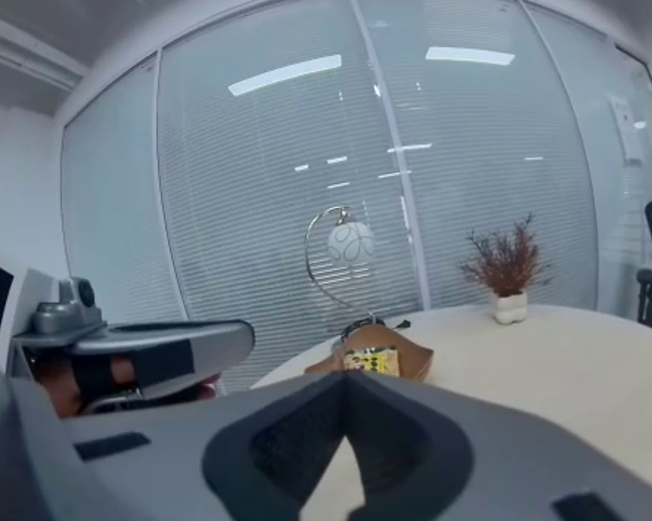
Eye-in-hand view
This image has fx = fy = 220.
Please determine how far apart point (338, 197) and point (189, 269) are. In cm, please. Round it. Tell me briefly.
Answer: Measured point to point, point (338, 197) and point (189, 269) are 73 cm apart.
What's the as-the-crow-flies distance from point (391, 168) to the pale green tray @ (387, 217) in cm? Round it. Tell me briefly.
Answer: I don't see the pale green tray anywhere in the frame.
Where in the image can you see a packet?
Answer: (373, 360)
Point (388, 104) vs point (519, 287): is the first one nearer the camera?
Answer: No
